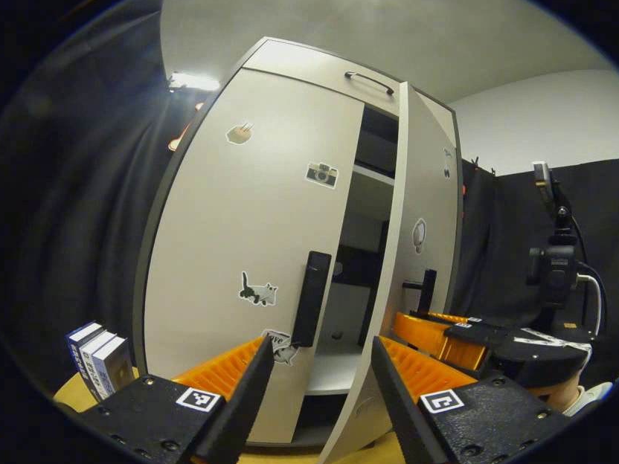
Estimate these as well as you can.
**Question:** what depth is the spot at <190, 263> at
Answer in centimetres. A rough figure will do. Format: JSON
**Answer:** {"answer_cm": 28}

**Question:** What's the camera depth reading for the spot at <191, 136>, in centimetres? A rough figure will do. Format: JSON
**Answer:** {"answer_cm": 29}

**Question:** If you measured from the camera, would the spot at <455, 165> or the spot at <470, 188> be closer? Format: JSON
**Answer:** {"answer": "spot at <455, 165>"}

**Question:** How distant is the spot at <283, 340> from the spot at <191, 136>, in centimetres? A rough figure will do. Format: JSON
**Answer:** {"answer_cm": 36}

